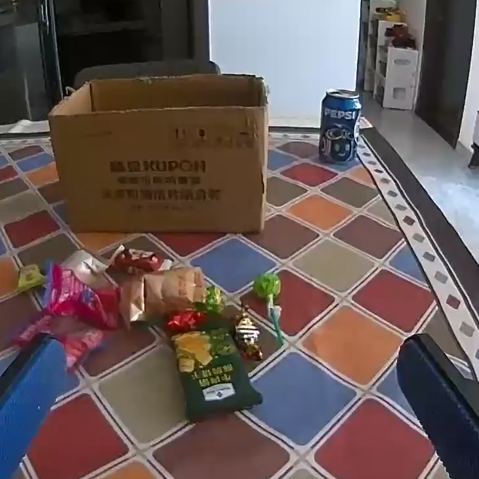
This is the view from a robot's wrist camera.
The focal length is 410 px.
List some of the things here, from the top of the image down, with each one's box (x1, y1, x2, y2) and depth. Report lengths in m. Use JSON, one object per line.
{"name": "gray chair", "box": [74, 59, 220, 89], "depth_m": 0.903}
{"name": "cardboard box", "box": [50, 75, 268, 233], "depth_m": 0.405}
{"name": "blue pepsi can", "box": [320, 89, 361, 163], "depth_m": 0.584}
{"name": "red wrapped candy", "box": [110, 246, 164, 275], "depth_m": 0.394}
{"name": "brown snack package", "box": [120, 266, 207, 325], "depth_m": 0.325}
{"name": "green lollipop", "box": [253, 272, 283, 343], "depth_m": 0.354}
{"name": "red wrapped candy", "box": [165, 310, 207, 336], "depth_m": 0.320}
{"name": "green snack bag", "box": [171, 323, 262, 422], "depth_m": 0.267}

